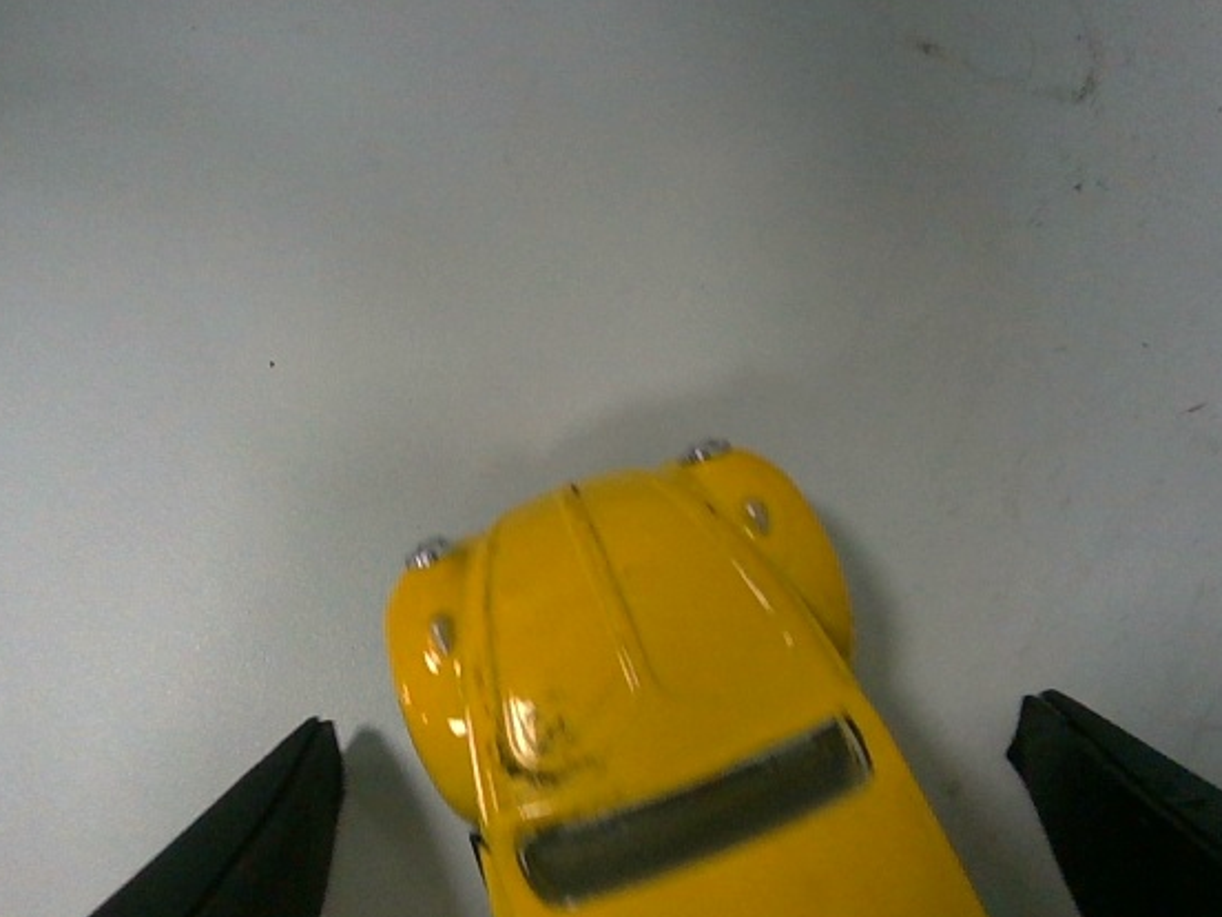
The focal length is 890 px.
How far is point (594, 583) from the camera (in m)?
0.084
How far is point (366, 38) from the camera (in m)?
0.139
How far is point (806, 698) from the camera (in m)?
0.080
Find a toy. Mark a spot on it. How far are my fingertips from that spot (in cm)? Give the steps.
Where the fingertips would meet: pixel (641, 733), depth ≈ 10.0 cm
Toy: pixel (720, 869), depth ≈ 7.4 cm
Forward = object depth − fingertip depth = 7.4 − 10.0 = -2.6 cm
Right of the fingertips ≈ 0.5 cm
Down from the fingertips ≈ 0.6 cm
Distance = √(forward² + right² + down²) = √((-2.6)² + 0.5² + 0.6²) = 2.7 cm
